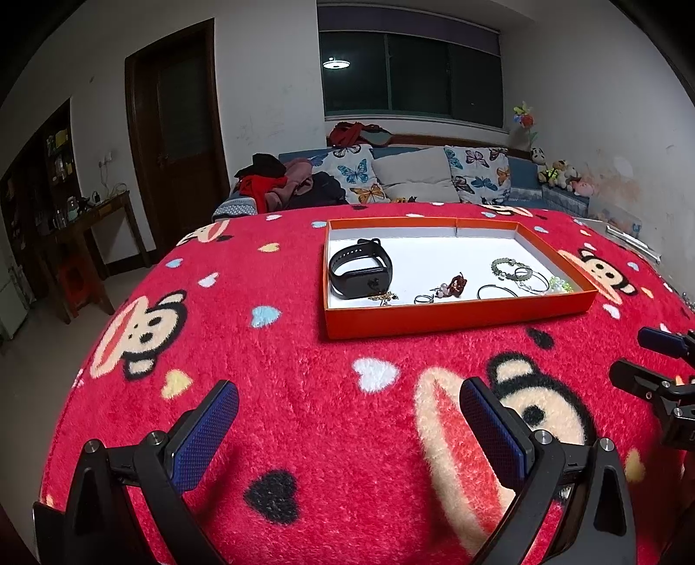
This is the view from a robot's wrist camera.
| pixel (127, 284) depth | 70 in |
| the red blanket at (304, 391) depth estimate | 7 in |
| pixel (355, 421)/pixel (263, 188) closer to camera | Pixel (355, 421) |
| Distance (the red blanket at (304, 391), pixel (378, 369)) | 2 in |
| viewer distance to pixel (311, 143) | 68 in |
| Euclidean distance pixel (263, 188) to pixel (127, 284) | 65 in |
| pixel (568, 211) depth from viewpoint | 59 in |
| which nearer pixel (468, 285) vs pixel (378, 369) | Pixel (378, 369) |
